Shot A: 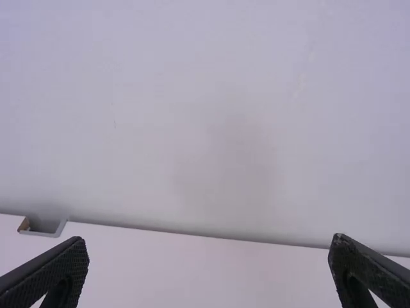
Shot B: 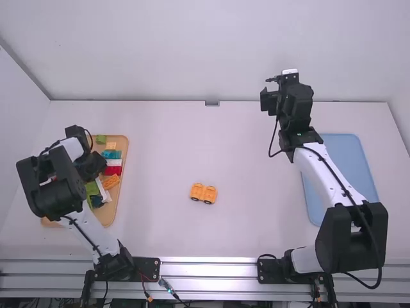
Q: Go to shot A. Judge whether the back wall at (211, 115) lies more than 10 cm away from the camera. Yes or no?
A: yes
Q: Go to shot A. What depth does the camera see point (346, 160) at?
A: roughly 35.0 cm
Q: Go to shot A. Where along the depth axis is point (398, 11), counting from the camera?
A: roughly 23.0 cm
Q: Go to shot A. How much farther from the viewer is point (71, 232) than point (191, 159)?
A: roughly 5.9 cm
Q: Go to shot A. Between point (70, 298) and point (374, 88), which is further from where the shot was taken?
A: point (374, 88)
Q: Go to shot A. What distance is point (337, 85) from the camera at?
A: roughly 27.6 cm
